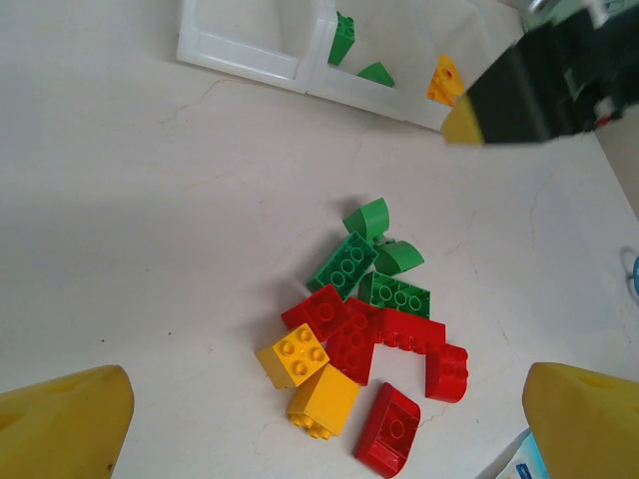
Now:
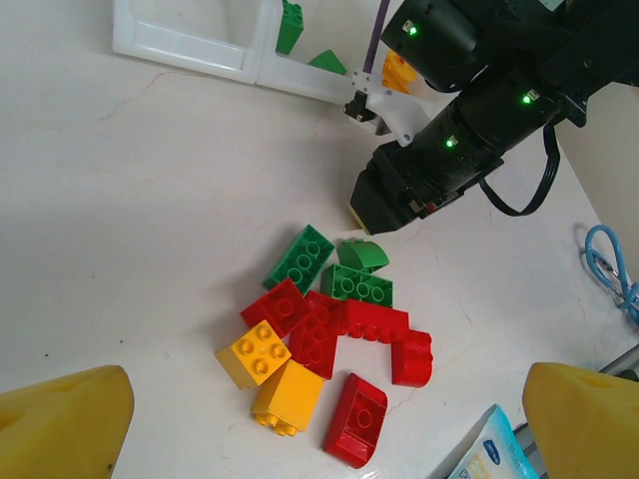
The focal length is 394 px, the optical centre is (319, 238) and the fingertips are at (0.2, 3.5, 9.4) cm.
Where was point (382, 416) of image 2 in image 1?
[415, 428]
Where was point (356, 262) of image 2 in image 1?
[394, 267]
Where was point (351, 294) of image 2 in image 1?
[389, 303]
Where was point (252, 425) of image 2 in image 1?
[287, 425]
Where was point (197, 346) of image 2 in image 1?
[239, 344]
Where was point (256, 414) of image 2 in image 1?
[291, 414]
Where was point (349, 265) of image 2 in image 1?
[387, 272]
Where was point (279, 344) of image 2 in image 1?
[318, 348]
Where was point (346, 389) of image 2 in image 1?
[380, 398]
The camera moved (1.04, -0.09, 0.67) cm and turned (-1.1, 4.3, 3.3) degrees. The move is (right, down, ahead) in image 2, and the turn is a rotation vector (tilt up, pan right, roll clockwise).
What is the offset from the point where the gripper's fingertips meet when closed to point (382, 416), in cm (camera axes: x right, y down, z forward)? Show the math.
In image 1: (415, 428)
Lens distortion: small
With the camera's turn undone = (415, 428) rotated by (1.1, -4.3, -3.3) degrees = (394, 411)
Shift in x = 394 - 382 = 12 px
Pixels from centre = 394 - 319 = 75 px
Depth = (focal length × move right - pixels from centre × move ahead) / shift = (394 × 1.04 - 75 × 0.67) / 12 = (409.76 - 50.25) / 12 = 359.51 / 12 = 30.0 cm
Right of the camera = (x - centre x) × depth / focal length = (382 - 319) × 30.0 / 394 = 4.8 cm
Down from the camera = (y - centre y) × depth / focal length = (416 - 238) × 30.0 / 394 = 13.6 cm
Offset = (right, down, depth) - fingertips = (4.8, 13.6, 30.0) - (0.2, 3.5, 9.4) = (4.6, 10.1, 20.6) cm
Between the fingers? no
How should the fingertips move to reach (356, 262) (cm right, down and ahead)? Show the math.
In image 1: (394, 267)
Lens distortion: small
With the camera's turn undone = (394, 267) rotated by (1.1, -4.3, -3.3) degrees = (365, 256)
Shift in x = 365 - 356 = 9 px, too small to triangulate
Depth by eye ≈ 34.5 cm
Right of the camera = (x - centre x) × depth / focal length = (356 - 319) × 34.5 / 394 = 3.2 cm
Down from the camera = (y - centre y) × depth / focal length = (262 - 238) × 34.5 / 394 = 2.1 cm
Offset = (right, down, depth) - fingertips = (3.2, 2.1, 34.5) - (0.2, 3.5, 9.4) = (3.0, -1.4, 25.1) cm
Between the fingers? no
